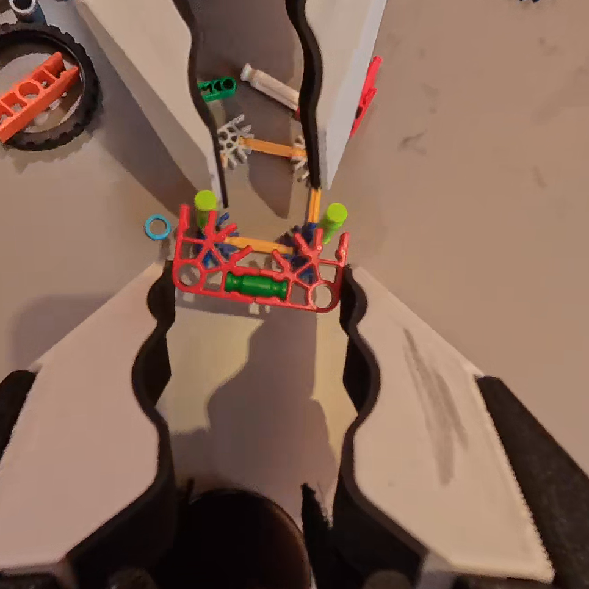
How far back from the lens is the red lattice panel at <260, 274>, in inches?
About 5.4 inches from the camera.
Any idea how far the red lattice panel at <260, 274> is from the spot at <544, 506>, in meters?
Best guess: 0.088 meters.
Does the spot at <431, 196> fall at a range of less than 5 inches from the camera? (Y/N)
N
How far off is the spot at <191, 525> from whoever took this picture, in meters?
It's roughly 0.165 meters from the lens.
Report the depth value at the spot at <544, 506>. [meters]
I'd say 0.070 meters.
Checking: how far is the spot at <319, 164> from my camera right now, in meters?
It's roughly 0.147 meters from the lens.
